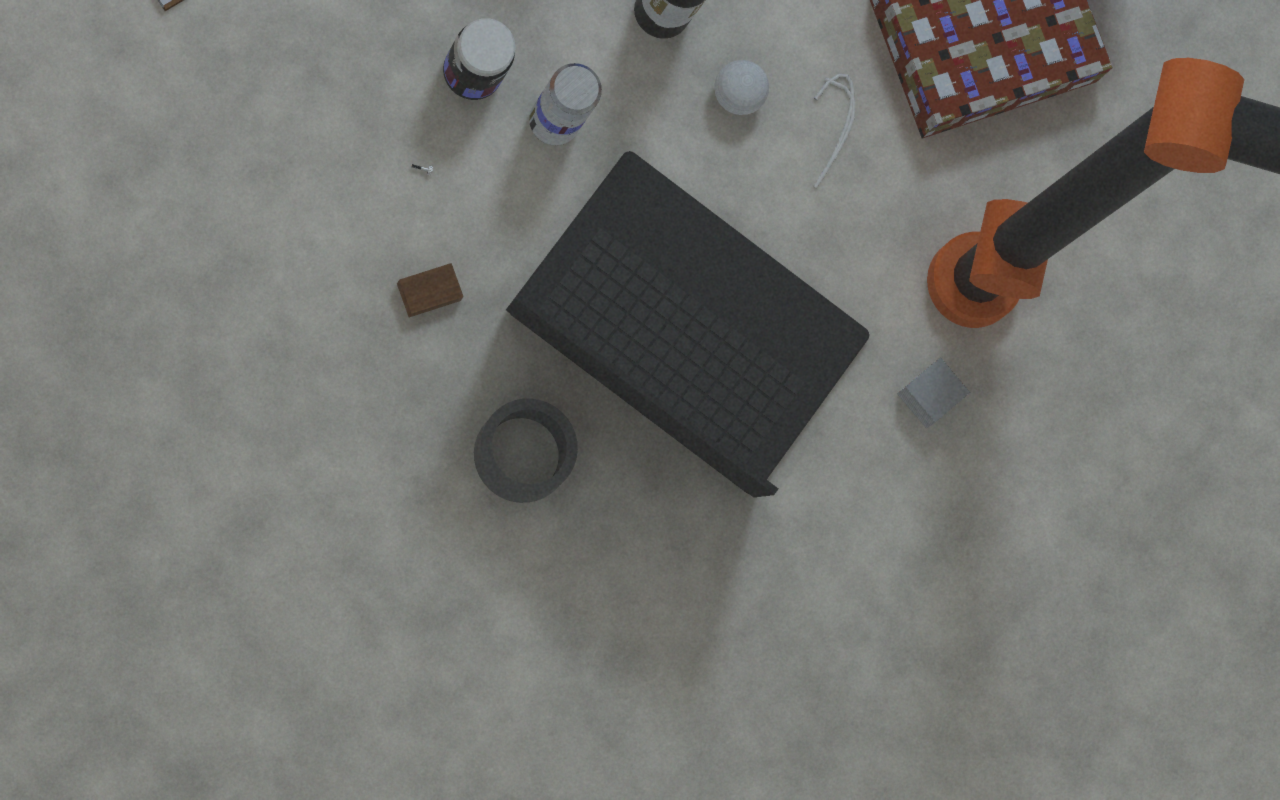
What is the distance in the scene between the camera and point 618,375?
403.1 centimetres

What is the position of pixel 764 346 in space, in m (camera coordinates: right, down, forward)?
(0.128, -0.055, 4.262)

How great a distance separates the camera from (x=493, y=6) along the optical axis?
14.067ft

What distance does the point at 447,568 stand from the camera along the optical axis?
164.08 inches

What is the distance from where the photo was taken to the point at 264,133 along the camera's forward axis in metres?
4.216

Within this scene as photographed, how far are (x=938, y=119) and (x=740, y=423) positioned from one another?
37.9 cm

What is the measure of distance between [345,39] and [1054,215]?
779 mm

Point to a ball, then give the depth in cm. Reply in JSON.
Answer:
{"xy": [741, 87], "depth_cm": 426.4}

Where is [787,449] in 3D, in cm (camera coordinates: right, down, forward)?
(15.1, 5.1, 424.7)

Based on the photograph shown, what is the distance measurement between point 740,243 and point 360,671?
59.5 cm

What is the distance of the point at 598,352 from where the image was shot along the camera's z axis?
4031mm

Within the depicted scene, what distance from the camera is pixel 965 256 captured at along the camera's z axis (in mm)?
4258

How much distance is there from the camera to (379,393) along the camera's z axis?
164.89 inches

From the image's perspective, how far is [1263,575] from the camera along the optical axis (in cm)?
433.0

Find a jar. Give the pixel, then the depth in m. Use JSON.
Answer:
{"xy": [479, 59], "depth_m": 4.167}

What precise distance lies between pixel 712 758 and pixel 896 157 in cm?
66.4
